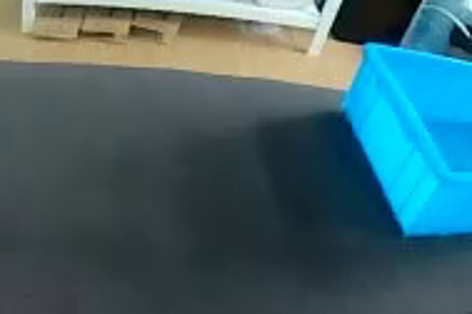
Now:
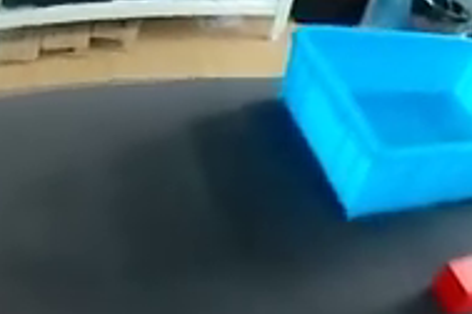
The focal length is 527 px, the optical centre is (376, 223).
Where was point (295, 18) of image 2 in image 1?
[335, 35]
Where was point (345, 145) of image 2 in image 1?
[408, 165]
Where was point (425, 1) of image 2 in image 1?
[464, 34]
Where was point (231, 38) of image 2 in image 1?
[269, 46]
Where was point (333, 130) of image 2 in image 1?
[395, 148]
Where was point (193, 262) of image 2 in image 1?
[248, 260]
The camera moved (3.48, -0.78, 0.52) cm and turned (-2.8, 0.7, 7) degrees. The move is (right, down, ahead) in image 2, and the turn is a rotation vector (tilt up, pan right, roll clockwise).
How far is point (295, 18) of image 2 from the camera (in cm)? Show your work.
Match in image 1: (335, 35)
Lens distortion: too large to triangulate
Estimated depth ≈ 204.9 cm
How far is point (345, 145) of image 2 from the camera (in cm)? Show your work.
Match in image 1: (408, 165)
Lens distortion: small
Without the rotation = (408, 165) rotated by (2.8, -0.7, -7) degrees = (393, 136)
Disparity in x = 393 - 345 = 48 px
Pixels from centre = 393 - 376 = 17 px
Depth = (focal length · move right - pixels from centre · move ahead) / disparity = (527 · 3.48 - 17 · 0.52) / 48 = (1833.96 - 8.84) / 48 = 1825.12 / 48 = 38.0 cm
